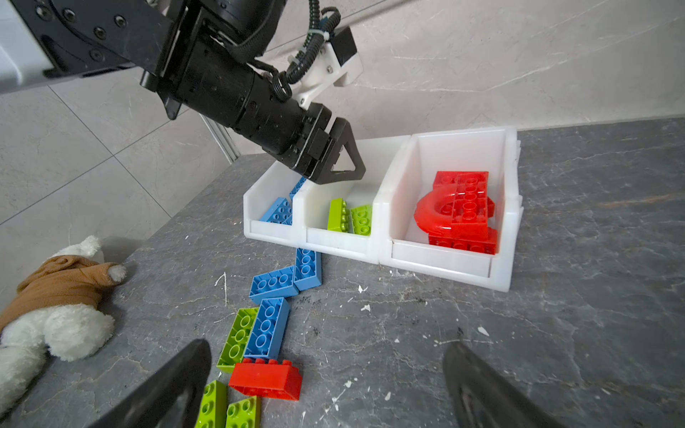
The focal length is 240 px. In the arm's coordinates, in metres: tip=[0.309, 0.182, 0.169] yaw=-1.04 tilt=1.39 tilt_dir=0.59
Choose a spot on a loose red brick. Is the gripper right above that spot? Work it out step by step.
Loose red brick: at (265, 379)
Going straight down, the gripper lands: below the image
Gap right in the image ≈ -0.100 m
Gap up in the image ≈ 0.046 m
Image right, in the arm's axes = (cos(yaw), sin(yaw)) = (cos(-1.04), sin(-1.04)) = (0.506, -0.862)
Image up, in the arm's axes = (-sin(yaw), cos(yaw)) = (0.862, 0.506)
Move = gap right × image right + gap up × image up = -0.100 × (0.506, -0.862) + 0.046 × (0.862, 0.506) = (-0.011, 0.109) m
Goal = tip + move = (0.309, 0.182) + (-0.011, 0.109) = (0.298, 0.291) m
Distance to move = √((-0.011)² + 0.109²) = 0.110 m
Lined up (within 0.02 m)? 0.110 ≥ 0.02, so no
